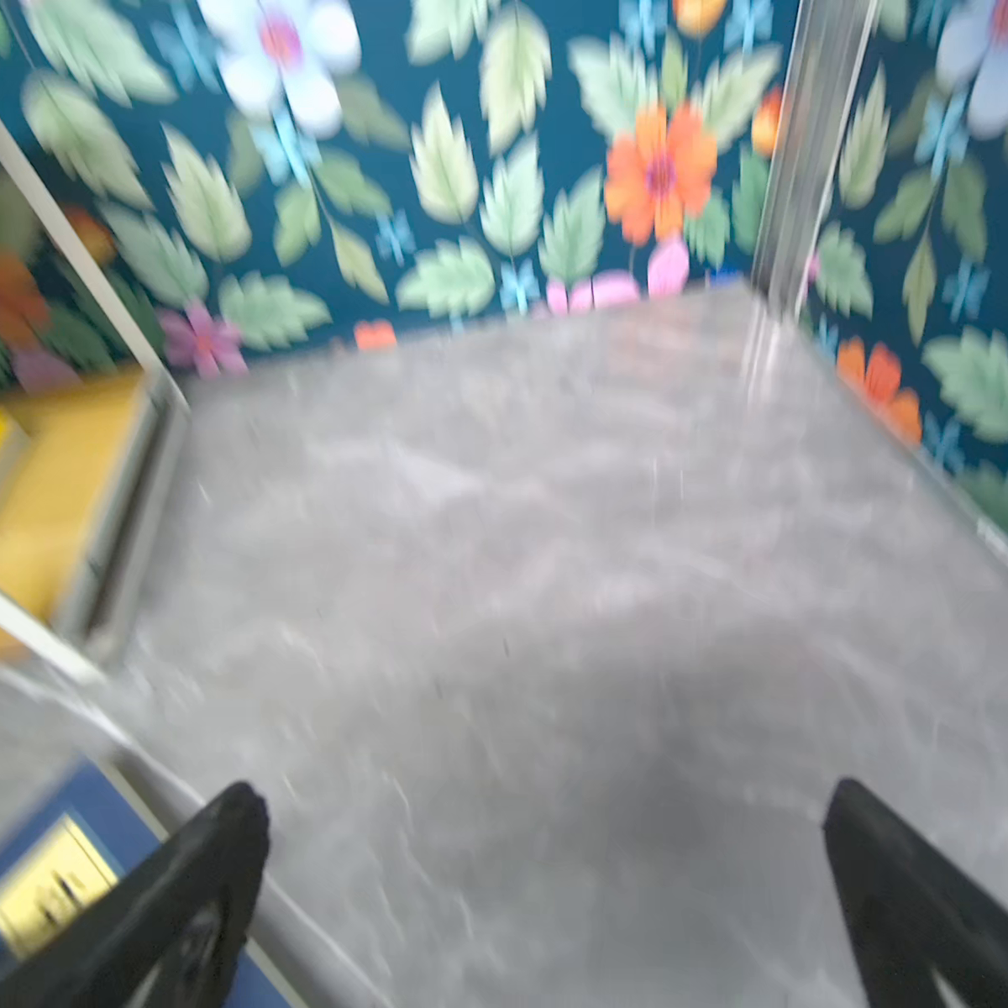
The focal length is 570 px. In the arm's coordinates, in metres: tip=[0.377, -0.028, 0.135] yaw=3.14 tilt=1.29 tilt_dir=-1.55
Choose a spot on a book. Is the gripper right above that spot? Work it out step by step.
Book: at (90, 834)
Going straight down, the gripper lands at: (572, 964)
Gap right in the image ≈ -0.170 m
Gap up in the image ≈ 0.037 m
Image right, in the arm's axes = (cos(yaw), sin(yaw)) = (cos(3.14), sin(3.14)) = (-1.000, 0.002)
Image up, in the arm's axes = (-sin(yaw), cos(yaw)) = (-0.002, -1.000)
Move = gap right · image right + gap up · image up = -0.170 · (-1.000, 0.002) + 0.037 · (-0.002, -1.000) = (0.170, -0.037) m
Target = tip + move = (0.377, -0.028) + (0.170, -0.037) = (0.547, -0.065) m
Distance to move = √(0.170² + (-0.037)²) = 0.174 m
Lined up (within 0.02 m)? 0.174 ≥ 0.02, so no
